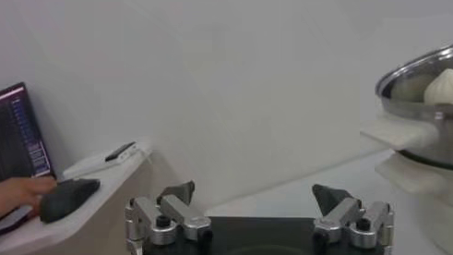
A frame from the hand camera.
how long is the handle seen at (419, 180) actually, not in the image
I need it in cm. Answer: 8.1
